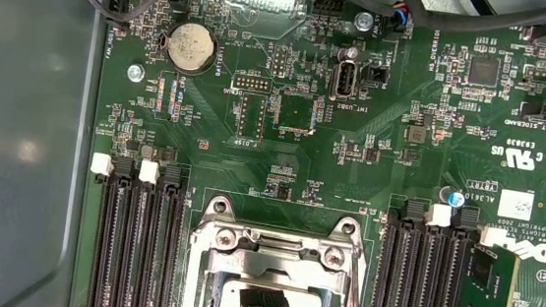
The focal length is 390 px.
(1) If you stood in front of the camera, facing it, which way, left or right, would you turn your head to look straight at the chip near x=485, y=68?
Solution: Left
(2) If this photo were mirrored left to right, would the chip near x=485, y=68 end up on the left half?
Solution: Yes
